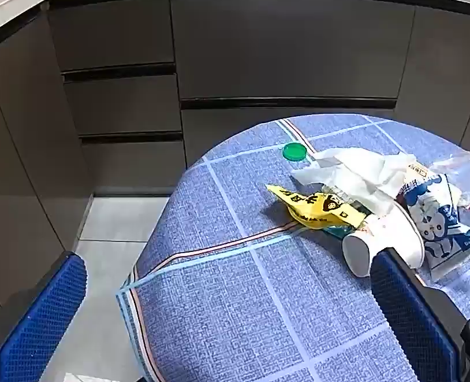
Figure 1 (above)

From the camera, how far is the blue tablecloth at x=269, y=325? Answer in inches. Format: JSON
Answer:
{"estimate_in": 13.2}
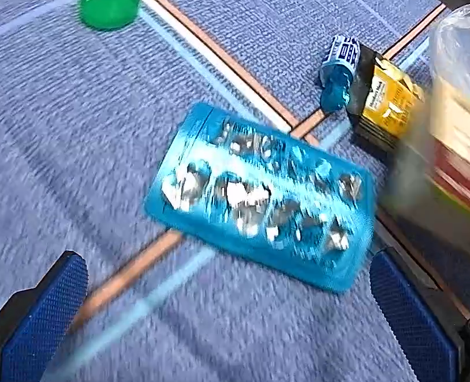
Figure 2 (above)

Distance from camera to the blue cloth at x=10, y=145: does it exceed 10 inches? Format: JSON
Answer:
{"estimate": false}
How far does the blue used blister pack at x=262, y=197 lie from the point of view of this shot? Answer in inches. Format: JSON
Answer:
{"estimate_in": 5.8}
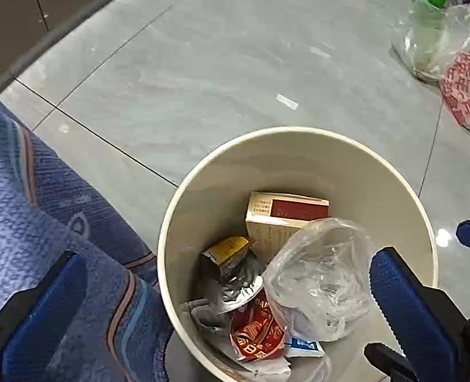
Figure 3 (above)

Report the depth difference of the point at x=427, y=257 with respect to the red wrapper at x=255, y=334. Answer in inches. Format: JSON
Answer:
{"estimate_in": -4.1}
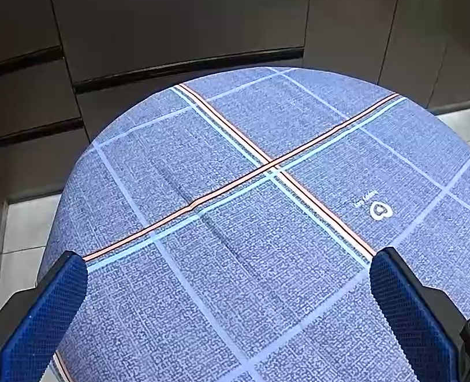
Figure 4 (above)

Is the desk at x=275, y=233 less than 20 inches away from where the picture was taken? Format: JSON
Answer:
{"estimate": true}
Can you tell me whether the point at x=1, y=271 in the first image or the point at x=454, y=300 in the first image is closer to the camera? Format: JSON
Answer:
{"estimate": "point at x=454, y=300 in the first image"}
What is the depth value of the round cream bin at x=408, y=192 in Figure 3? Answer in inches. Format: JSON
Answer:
{"estimate_in": 9.7}
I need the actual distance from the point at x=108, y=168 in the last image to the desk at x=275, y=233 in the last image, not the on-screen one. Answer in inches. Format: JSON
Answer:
{"estimate_in": 8.2}
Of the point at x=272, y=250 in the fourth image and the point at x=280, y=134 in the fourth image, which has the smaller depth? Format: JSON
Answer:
{"estimate": "point at x=272, y=250 in the fourth image"}
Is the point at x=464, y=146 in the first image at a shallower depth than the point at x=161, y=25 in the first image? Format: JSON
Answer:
{"estimate": false}
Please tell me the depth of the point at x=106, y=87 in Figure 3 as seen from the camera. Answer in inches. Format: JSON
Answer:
{"estimate_in": 33.5}
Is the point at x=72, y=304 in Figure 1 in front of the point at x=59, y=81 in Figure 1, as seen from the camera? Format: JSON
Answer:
{"estimate": true}
